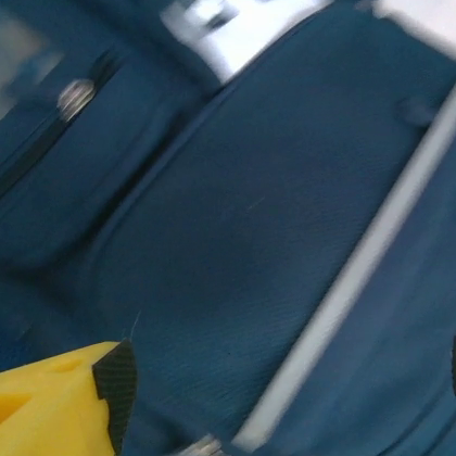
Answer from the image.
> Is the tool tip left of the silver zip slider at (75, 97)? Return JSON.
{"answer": false}
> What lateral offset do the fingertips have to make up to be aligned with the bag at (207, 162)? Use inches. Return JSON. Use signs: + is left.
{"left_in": 1.5}
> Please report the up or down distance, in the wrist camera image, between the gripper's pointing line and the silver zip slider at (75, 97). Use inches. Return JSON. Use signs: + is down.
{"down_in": -1.2}
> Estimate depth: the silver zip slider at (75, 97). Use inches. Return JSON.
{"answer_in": 8.1}
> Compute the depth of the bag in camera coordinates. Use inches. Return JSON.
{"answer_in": 7.8}
